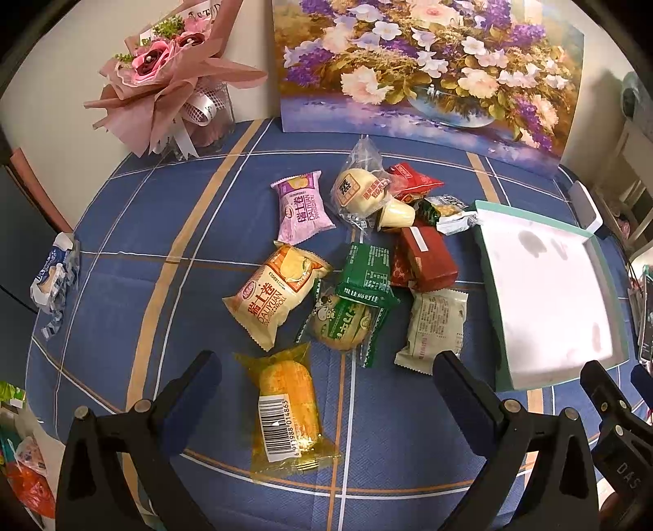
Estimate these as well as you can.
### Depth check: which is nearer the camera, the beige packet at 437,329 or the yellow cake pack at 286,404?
I'd say the yellow cake pack.

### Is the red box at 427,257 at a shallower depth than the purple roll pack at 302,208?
Yep

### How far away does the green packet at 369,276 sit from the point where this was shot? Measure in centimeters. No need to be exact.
Somewhere near 20 centimeters.

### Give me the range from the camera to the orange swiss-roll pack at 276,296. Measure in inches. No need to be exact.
Its depth is about 8 inches.

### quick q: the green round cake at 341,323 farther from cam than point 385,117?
Nope

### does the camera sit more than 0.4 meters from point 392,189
Nope

